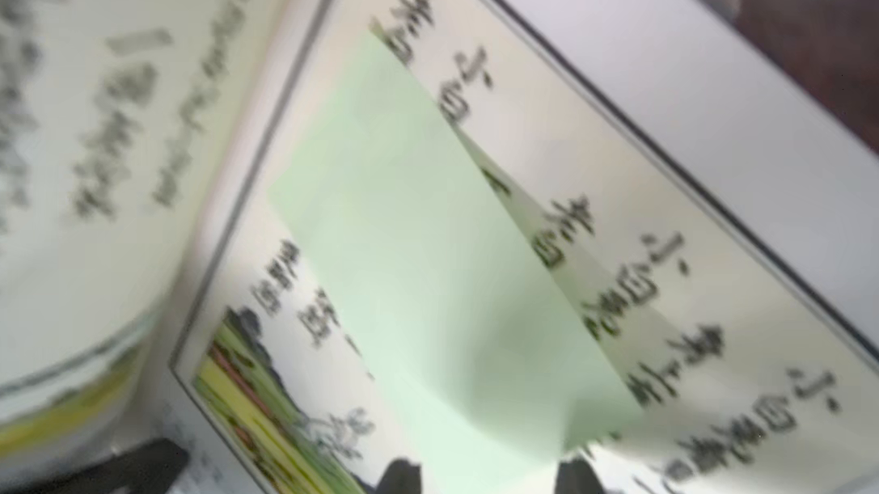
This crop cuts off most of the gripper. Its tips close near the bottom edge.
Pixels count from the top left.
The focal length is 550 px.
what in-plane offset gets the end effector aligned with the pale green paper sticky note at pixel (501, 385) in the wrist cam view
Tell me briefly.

0.3 cm right and 0.3 cm up in the gripper's frame.

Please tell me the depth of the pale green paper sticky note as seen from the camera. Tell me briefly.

11.1 cm, roughly.

